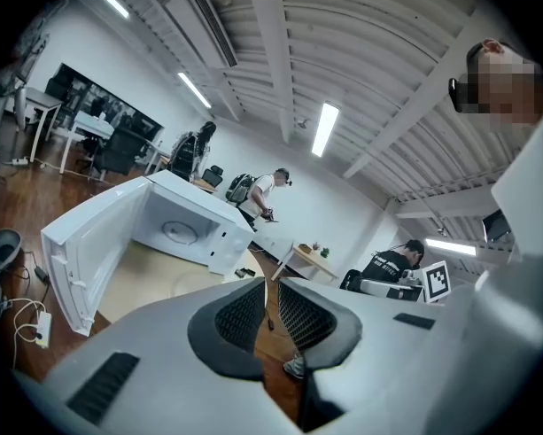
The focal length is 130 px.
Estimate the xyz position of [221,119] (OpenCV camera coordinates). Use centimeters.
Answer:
(-152.6, -300.9, 340.2)

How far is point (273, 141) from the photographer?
10.411 feet

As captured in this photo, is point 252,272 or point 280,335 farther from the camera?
point 280,335

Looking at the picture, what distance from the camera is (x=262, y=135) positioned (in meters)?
3.216

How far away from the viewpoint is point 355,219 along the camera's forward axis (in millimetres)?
2917

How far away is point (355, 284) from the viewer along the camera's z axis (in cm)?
23.4

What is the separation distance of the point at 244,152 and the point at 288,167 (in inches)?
48.74

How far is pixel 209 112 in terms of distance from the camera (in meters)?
3.413

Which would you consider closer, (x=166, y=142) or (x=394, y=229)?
(x=394, y=229)

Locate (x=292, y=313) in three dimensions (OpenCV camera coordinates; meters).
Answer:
(0.016, 0.073, 0.089)

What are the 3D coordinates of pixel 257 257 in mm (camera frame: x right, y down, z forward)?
(-314, 888, 2912)

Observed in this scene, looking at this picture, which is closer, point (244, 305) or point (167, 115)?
point (244, 305)

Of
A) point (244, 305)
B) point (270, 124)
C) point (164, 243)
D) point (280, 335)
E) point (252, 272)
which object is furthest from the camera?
point (270, 124)

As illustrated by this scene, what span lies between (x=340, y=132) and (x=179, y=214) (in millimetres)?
2769

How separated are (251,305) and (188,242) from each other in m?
0.595

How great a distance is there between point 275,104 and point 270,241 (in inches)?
123.40

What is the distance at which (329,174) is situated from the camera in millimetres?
2980

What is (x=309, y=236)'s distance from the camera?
310.4 cm

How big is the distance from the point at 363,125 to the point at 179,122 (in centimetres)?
489.5

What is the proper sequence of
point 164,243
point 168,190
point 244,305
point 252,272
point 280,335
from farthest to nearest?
1. point 280,335
2. point 252,272
3. point 164,243
4. point 168,190
5. point 244,305

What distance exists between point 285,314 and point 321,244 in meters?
3.249

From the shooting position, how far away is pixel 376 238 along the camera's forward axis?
2.682m

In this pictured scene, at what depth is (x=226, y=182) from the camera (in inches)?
133.65
